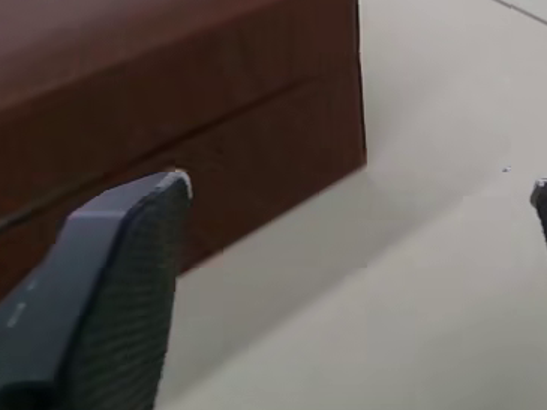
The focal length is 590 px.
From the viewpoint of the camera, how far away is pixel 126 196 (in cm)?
8.7

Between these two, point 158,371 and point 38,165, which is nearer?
point 158,371

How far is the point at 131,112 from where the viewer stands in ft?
0.490

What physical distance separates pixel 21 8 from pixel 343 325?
126 mm

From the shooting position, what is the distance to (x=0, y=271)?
0.158 metres

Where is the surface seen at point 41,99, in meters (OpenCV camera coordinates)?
(-0.053, -0.024, 0.136)

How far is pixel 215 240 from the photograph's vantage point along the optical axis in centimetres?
19.3

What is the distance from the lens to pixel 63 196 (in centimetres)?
15.4

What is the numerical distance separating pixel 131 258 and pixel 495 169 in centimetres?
15.8

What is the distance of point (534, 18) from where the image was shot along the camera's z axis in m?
0.246

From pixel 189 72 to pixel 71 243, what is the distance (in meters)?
0.087

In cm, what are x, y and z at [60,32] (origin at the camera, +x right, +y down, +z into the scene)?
(-5.4, -4.4, 14.8)

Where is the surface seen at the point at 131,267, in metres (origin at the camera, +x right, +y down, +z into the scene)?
(-0.018, 0.008, 0.075)

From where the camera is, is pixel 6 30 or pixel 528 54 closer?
pixel 6 30

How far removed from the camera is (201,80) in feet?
0.507

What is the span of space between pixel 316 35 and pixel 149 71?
0.164 ft

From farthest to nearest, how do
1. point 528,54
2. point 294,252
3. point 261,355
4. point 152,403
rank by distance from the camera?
point 528,54 > point 294,252 > point 261,355 > point 152,403

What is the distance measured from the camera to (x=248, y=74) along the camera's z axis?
0.161 metres

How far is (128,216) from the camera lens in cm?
7.8

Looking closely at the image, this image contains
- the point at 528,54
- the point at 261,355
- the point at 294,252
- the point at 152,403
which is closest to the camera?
the point at 152,403

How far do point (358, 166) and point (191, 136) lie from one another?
0.067 meters

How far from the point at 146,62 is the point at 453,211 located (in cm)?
11.0

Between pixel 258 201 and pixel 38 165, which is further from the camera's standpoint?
pixel 258 201
